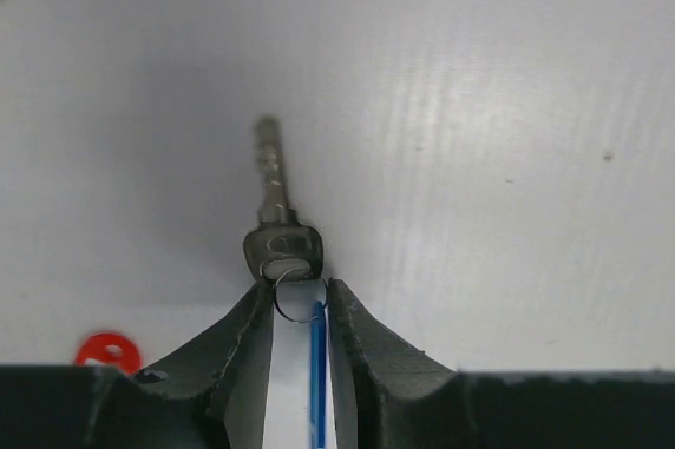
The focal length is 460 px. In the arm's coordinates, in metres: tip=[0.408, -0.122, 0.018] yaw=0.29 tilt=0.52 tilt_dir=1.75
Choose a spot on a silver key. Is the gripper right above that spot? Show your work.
Silver key: at (284, 248)
Going straight down, the gripper lands at: (302, 286)
Offset right in the image: about -0.006 m
Offset up in the image: about 0.014 m
Image right, in the arm's axes = (cos(yaw), sin(yaw)) = (cos(0.29), sin(0.29)) = (0.958, 0.286)
Image up, in the arm's axes = (-sin(yaw), cos(yaw)) = (-0.286, 0.958)
Move = offset right * image right + offset up * image up = -0.006 * (0.958, 0.286) + 0.014 * (-0.286, 0.958) = (-0.010, 0.012) m
Goal = tip + move = (0.408, -0.122) + (-0.010, 0.012) = (0.398, -0.110) m
Distance to move = sqrt((-0.010)^2 + 0.012^2) = 0.016 m
Lined up (within 0.02 m)? 0.016 < 0.02, so yes
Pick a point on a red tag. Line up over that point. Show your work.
Red tag: at (106, 348)
Going straight down, the gripper lands at: (302, 286)
Offset right in the image: about -0.068 m
Offset up in the image: about -0.024 m
Image right, in the arm's axes = (cos(yaw), sin(yaw)) = (cos(0.29), sin(0.29)) = (0.958, 0.286)
Image up, in the arm's axes = (-sin(yaw), cos(yaw)) = (-0.286, 0.958)
Move = offset right * image right + offset up * image up = -0.068 * (0.958, 0.286) + (-0.024) * (-0.286, 0.958) = (-0.058, -0.042) m
Goal = tip + move = (0.408, -0.122) + (-0.058, -0.042) = (0.350, -0.164) m
Distance to move = sqrt((-0.058)^2 + (-0.042)^2) = 0.072 m
Lined up before moving (within 0.02 m)? 0.072 >= 0.02, so no
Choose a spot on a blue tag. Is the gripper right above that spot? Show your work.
Blue tag: at (319, 332)
Going straight down, the gripper lands at: (302, 286)
Offset right in the image: about 0.005 m
Offset up in the image: about -0.018 m
Image right, in the arm's axes = (cos(yaw), sin(yaw)) = (cos(0.29), sin(0.29)) = (0.958, 0.286)
Image up, in the arm's axes = (-sin(yaw), cos(yaw)) = (-0.286, 0.958)
Move = offset right * image right + offset up * image up = 0.005 * (0.958, 0.286) + (-0.018) * (-0.286, 0.958) = (0.010, -0.016) m
Goal = tip + move = (0.408, -0.122) + (0.010, -0.016) = (0.418, -0.138) m
Distance to move = sqrt(0.010^2 + (-0.016)^2) = 0.019 m
Lined up (within 0.02 m)? 0.019 < 0.02, so yes
